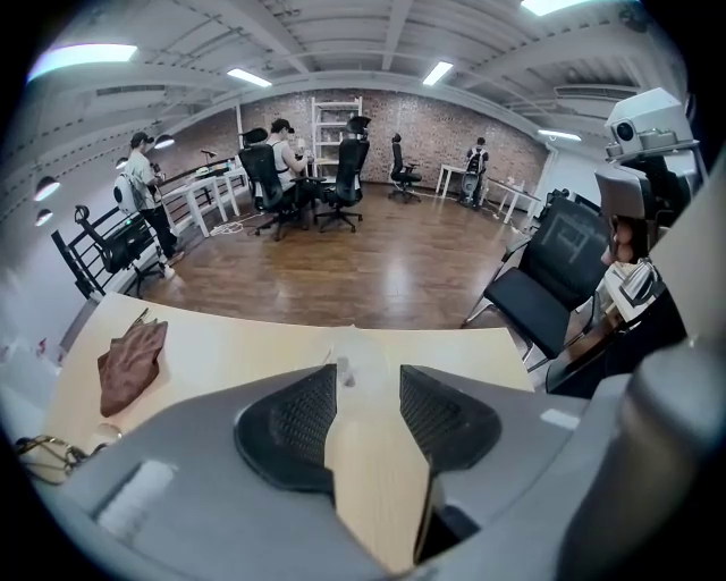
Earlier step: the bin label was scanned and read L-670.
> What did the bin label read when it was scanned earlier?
L-670
> Need depth of the table at pixel (228, 345) from the camera. Tell me briefly.
Roughly 0.18 metres from the viewpoint.
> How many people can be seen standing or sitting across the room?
Three
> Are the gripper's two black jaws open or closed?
Open
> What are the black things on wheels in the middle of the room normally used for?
They are office chairs, used for sitting on at a desk.
